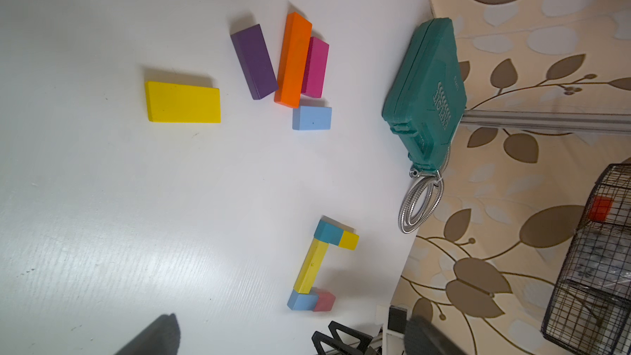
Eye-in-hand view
The TCP, moving up or down in the tool frame to center on the loose light blue block located at x=312, y=118, needs to go 3.2 centimetres up.
The separation between the fingertips and the small yellow block located at x=349, y=240 measures 36.6 centimetres.
For the tool tip to get to the flat yellow block located at x=183, y=102, move it 9.5 centimetres to the left, 6.2 centimetres up and 15.4 centimetres forward.
Depth-wise, along the approach, the purple block located at x=254, y=61 lies in front of the fingers by 20.7 centimetres.
Relative to the camera, the orange bar located at x=294, y=58 sits at a depth of 26.7 centimetres.
In my own camera frame, to point at the magenta block located at x=315, y=67 I have to go up.
The teal block located at x=328, y=231 sits 30.5 centimetres from the gripper's fingertips.
The approach depth from the fingertips to the magenta block located at x=315, y=67 is about 26.0 centimetres.
